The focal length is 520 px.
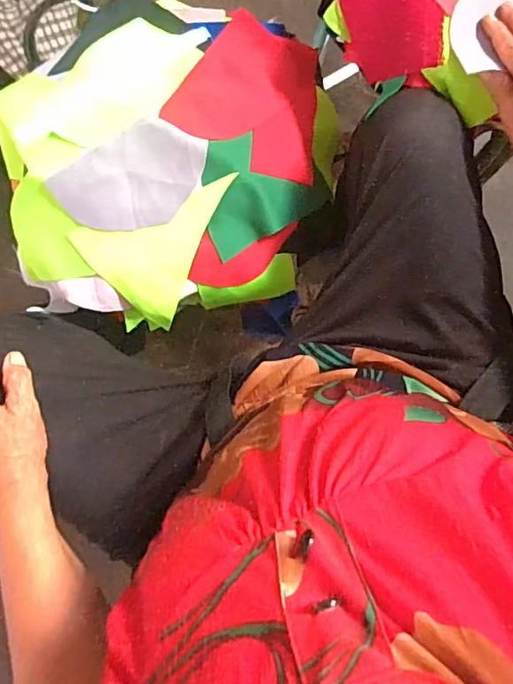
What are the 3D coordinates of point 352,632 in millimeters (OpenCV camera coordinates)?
(39, 111, 219)

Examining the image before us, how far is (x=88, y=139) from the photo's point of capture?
0.550 m

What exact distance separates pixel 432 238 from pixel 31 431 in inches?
15.58

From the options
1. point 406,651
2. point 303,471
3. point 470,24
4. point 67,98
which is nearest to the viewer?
point 406,651

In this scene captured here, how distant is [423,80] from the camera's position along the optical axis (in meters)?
0.459

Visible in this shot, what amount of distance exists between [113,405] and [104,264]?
16.0 cm

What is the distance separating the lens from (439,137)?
0.447 metres

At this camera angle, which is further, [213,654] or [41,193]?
[41,193]

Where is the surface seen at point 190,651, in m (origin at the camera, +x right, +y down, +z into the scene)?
(-0.029, 0.139, 0.266)

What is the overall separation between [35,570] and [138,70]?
0.475 m

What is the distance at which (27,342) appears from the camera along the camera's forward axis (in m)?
0.544

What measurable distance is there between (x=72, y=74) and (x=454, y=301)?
1.538 feet

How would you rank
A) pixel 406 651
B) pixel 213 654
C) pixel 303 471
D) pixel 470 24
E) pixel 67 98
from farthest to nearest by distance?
pixel 67 98, pixel 470 24, pixel 303 471, pixel 213 654, pixel 406 651

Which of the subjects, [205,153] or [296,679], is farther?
[205,153]

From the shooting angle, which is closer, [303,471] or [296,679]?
[296,679]

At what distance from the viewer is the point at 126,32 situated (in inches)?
21.51

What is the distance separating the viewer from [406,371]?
46.5cm

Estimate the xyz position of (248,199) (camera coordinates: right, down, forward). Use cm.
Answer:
(-0.8, -15.9, 56.3)

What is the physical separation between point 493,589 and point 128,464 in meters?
0.391

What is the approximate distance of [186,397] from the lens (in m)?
0.539

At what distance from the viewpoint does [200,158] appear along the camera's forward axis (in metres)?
0.552

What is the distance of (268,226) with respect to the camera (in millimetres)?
578

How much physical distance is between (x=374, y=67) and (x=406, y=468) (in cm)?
39.8
